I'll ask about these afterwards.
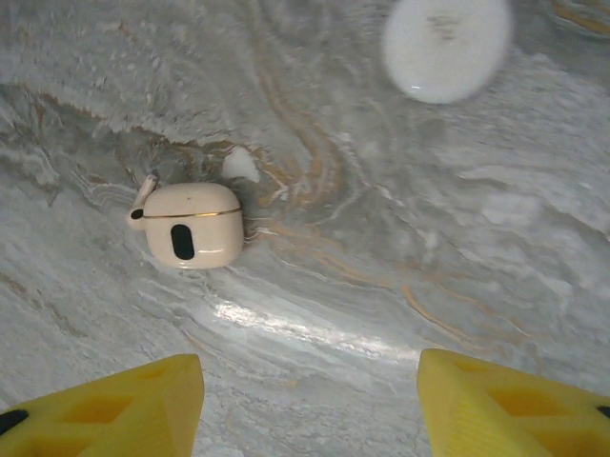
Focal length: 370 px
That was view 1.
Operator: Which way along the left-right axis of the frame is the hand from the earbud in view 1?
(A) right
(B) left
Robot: (A)
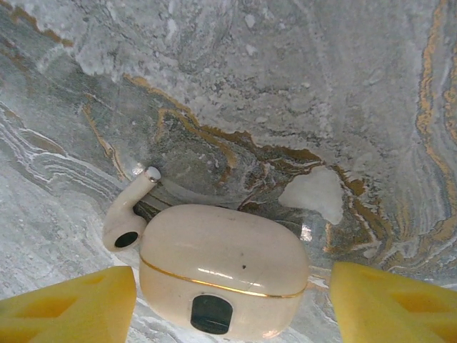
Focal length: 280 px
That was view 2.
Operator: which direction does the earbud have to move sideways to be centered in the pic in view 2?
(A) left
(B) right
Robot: (B)
